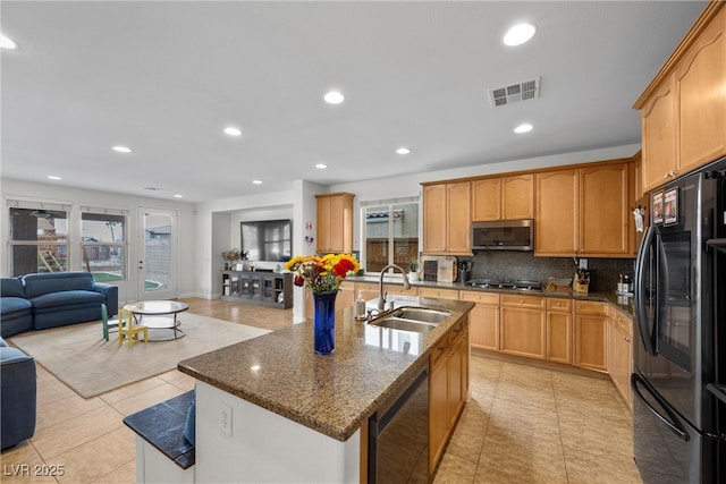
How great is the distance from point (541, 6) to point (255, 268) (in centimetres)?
743

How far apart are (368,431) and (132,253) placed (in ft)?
26.7

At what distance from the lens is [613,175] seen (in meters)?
3.39

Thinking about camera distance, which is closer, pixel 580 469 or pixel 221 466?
pixel 221 466

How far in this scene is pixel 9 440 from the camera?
205cm

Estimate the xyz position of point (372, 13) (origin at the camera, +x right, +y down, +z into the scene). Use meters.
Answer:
(0.05, -1.20, 1.55)

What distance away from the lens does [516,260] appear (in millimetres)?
4164

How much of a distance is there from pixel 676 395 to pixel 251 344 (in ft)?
6.83

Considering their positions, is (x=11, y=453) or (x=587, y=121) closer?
(x=11, y=453)

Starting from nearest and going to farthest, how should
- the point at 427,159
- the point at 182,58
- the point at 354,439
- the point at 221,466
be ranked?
the point at 354,439 → the point at 221,466 → the point at 182,58 → the point at 427,159

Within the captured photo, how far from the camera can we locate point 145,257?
7.36 meters

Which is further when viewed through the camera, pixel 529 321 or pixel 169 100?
pixel 529 321

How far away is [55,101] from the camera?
2.50 meters

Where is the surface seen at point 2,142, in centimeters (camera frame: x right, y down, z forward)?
(-418, -116, 345)

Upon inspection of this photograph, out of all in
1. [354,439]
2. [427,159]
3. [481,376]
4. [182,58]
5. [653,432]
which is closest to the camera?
[354,439]

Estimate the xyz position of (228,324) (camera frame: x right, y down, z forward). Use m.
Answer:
(-2.41, 1.49, 5.34)

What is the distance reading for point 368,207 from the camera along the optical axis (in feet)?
18.1

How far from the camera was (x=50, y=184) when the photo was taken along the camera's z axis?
5789 mm

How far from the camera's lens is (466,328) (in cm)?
256

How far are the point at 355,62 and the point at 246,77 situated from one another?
810 millimetres

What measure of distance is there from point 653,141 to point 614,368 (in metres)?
2.18

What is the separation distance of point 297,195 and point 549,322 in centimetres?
435

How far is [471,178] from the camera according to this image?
165 inches
